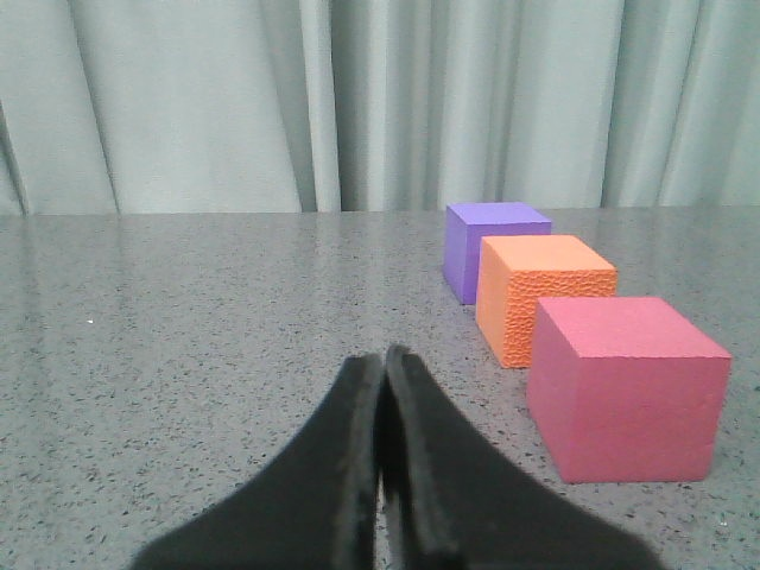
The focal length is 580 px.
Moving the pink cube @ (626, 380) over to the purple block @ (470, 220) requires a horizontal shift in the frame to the left.
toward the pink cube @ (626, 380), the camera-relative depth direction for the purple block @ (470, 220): closer
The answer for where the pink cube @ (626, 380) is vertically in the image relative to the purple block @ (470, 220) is down.
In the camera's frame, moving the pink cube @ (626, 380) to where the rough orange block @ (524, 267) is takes 1.8 cm to the left, 4.2 cm up and 8.8 cm forward.
